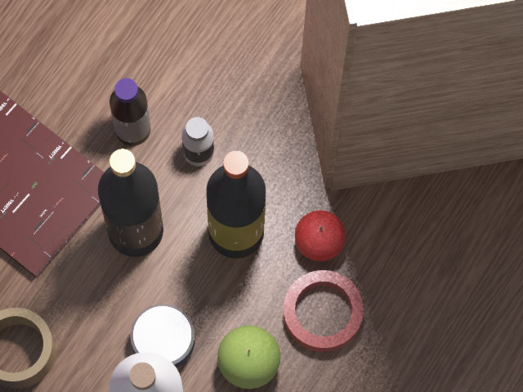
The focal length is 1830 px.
How much distance lies between the can at <163, 333> and point <312, 39>, point to point?
A: 44 centimeters
B: 65 centimeters
A
Find the distance between the can at <163, 333> and the camera.
A: 242 centimeters
B: 944 centimeters
C: 1863 centimeters
D: 478 centimeters
A
Which one is deeper in the image, point <376, 61> or point <431, 144>?
A: point <376, 61>
B: point <431, 144>
B
what depth is the bottle at <131, 206> at
A: 128 centimeters
B: 412 centimeters
C: 71 centimeters
D: 230 centimeters
D
depth from camera for point <312, 39>
A: 110 centimeters
B: 236 centimeters
C: 161 centimeters
B
